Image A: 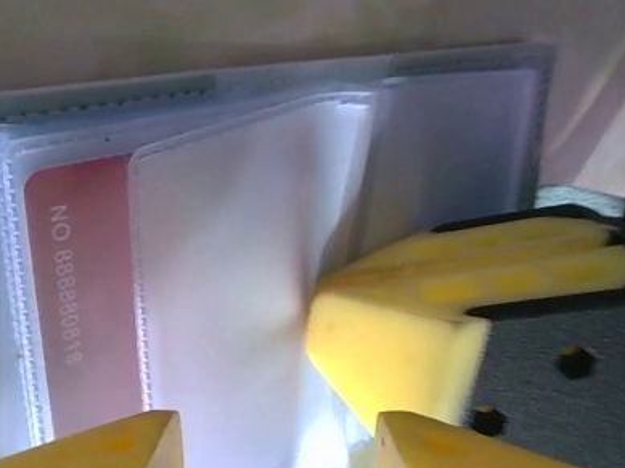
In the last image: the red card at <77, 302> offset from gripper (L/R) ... 3.2cm left
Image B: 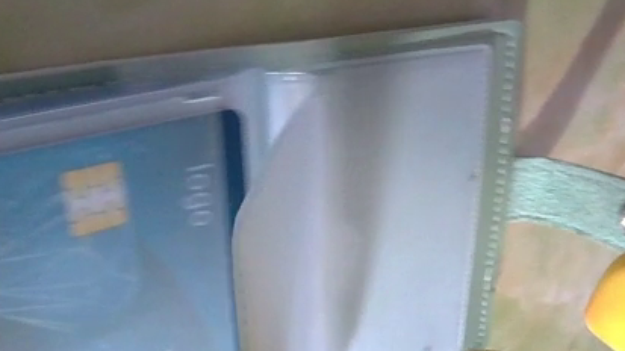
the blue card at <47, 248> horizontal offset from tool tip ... 4.9cm left
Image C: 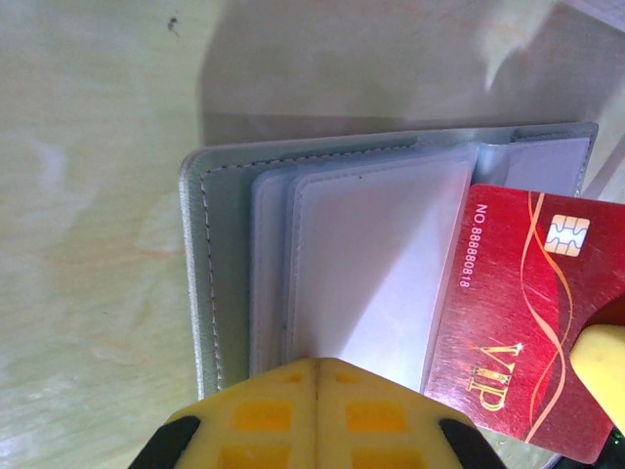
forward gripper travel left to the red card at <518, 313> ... 1.8cm
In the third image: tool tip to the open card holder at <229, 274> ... 3.3cm
